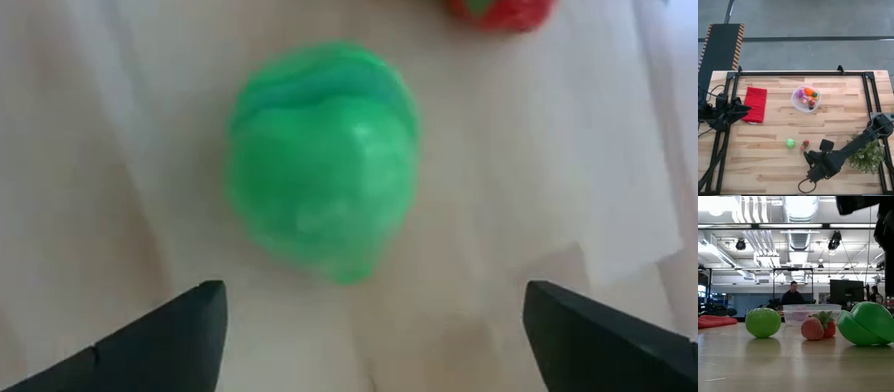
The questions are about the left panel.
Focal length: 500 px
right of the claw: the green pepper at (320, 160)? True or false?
false
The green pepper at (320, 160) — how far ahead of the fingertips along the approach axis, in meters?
Around 0.010 meters to go.
